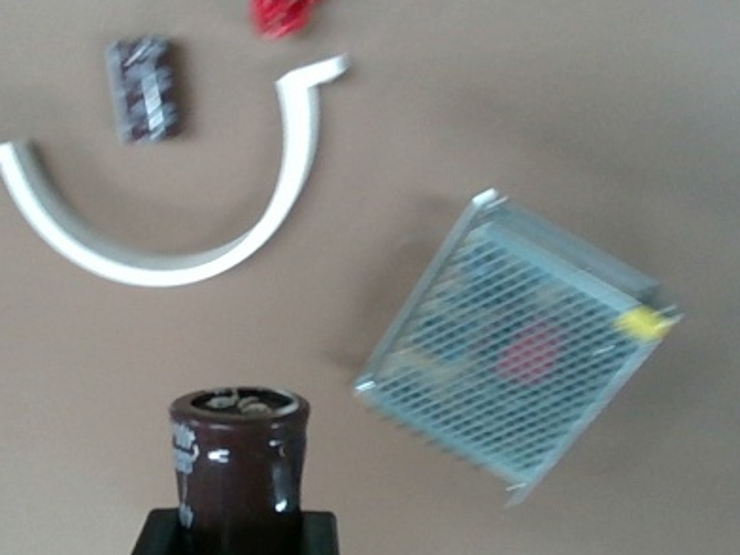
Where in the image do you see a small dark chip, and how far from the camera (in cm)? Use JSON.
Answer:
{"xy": [144, 89], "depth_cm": 34.0}

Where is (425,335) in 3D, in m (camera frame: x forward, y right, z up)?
(0.366, 0.027, -0.029)

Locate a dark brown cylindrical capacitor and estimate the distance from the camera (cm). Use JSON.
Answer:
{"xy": [238, 501], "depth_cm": 14.1}

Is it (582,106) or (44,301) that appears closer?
(582,106)

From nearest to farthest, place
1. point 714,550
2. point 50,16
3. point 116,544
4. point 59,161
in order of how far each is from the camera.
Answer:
point 50,16 → point 59,161 → point 714,550 → point 116,544

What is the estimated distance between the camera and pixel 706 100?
351 mm

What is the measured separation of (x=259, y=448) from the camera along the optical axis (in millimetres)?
140

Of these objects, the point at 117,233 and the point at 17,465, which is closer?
the point at 117,233

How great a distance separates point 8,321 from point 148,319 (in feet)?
0.294

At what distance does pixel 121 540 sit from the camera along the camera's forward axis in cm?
47.3

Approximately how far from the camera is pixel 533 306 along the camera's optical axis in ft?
1.157

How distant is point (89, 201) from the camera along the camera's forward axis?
38.7cm

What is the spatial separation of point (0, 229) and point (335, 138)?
0.198m

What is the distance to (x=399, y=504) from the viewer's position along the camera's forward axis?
0.445 meters

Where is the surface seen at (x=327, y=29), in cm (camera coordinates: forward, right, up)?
(34.8, -2.1, 11.7)

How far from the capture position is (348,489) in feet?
1.456

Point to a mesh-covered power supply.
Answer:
[516, 346]

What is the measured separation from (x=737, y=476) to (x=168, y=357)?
324mm

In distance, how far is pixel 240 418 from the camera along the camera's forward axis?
0.467ft

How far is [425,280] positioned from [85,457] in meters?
0.248
